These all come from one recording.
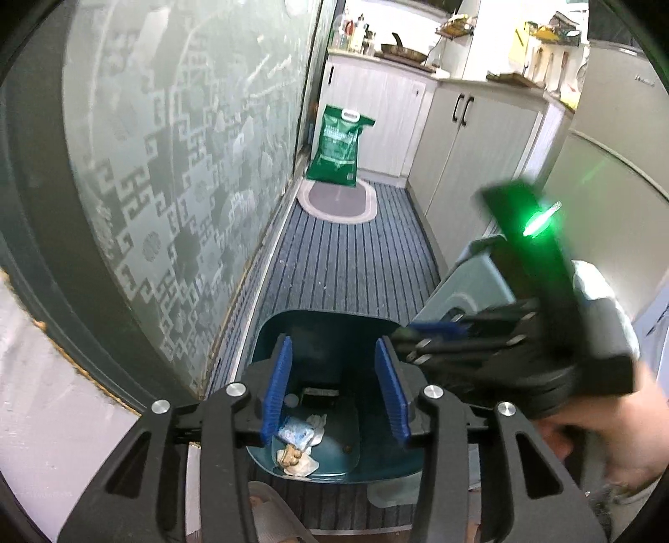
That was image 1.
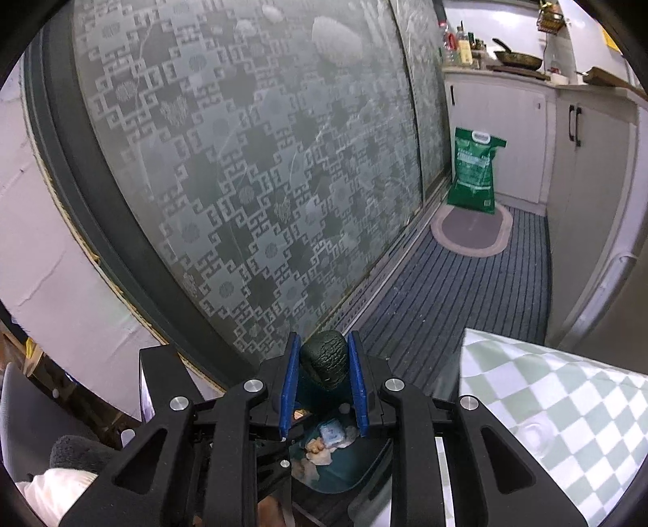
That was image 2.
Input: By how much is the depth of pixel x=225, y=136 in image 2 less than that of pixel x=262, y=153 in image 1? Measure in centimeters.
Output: 19.4
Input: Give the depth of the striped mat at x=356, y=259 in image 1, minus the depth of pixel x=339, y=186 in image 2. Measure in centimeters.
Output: 35.5
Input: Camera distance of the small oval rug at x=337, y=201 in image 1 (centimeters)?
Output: 118.6
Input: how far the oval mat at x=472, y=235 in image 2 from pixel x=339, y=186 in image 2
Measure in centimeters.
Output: 76.5
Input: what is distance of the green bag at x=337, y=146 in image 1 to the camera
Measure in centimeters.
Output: 120.7
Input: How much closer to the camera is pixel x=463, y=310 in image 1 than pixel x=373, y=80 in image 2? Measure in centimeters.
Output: 22.1
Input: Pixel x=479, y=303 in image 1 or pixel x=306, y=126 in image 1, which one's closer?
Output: pixel x=479, y=303 in image 1
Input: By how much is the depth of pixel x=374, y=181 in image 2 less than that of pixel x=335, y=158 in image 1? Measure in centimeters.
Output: 57.8
